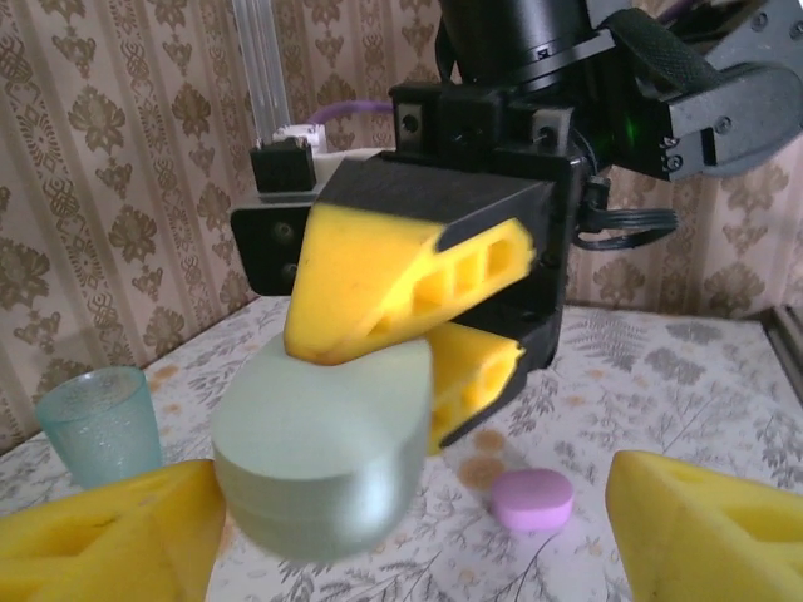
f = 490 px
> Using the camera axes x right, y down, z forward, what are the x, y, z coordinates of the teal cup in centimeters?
[-22.5, 8.7, 35.3]
